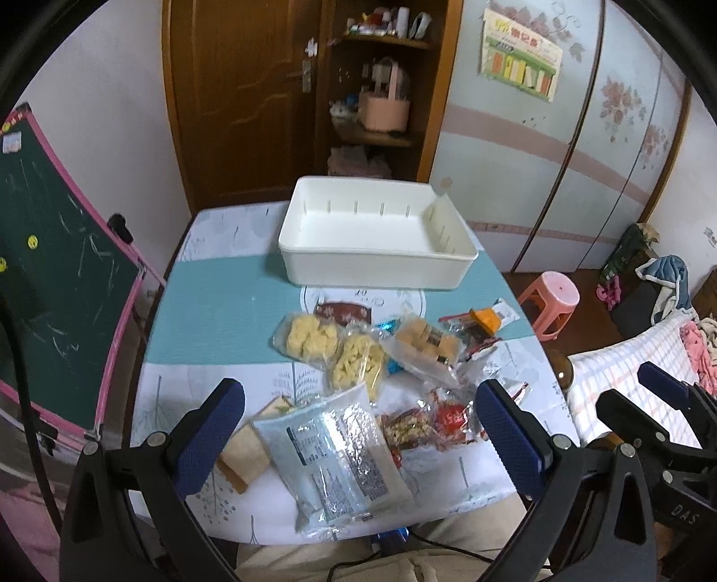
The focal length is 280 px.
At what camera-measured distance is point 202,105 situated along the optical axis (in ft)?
3.433

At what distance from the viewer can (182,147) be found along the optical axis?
1.206 m

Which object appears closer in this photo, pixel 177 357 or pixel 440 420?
pixel 440 420

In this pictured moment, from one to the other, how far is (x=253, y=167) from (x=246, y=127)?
26.6cm

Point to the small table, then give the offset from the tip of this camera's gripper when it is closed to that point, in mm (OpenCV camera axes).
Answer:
[215,314], offset (-226, -18, 272)

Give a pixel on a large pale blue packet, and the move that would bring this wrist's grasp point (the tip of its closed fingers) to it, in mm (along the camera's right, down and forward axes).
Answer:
[332,457], offset (-24, 120, 116)

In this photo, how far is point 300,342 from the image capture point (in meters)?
0.351

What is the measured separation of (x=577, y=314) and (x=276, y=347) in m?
1.894

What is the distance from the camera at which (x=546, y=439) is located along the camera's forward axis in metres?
0.063

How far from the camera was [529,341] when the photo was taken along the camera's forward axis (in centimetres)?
41.3

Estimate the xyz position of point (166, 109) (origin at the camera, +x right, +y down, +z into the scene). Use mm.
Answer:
(-1053, -1075, 960)

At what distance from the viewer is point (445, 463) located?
11.27 inches

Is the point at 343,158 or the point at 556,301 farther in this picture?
the point at 343,158

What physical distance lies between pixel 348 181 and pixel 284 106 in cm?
110.2

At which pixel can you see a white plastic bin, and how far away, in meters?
(377, 262), 0.407 meters

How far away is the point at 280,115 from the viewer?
1.214 meters

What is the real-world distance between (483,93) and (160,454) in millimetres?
1173

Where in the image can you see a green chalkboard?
(54, 287)

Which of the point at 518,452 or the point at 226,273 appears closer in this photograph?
the point at 518,452

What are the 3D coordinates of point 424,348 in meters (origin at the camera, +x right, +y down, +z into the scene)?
(0.080, 0.053, 0.315)

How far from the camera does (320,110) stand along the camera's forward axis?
1218 mm
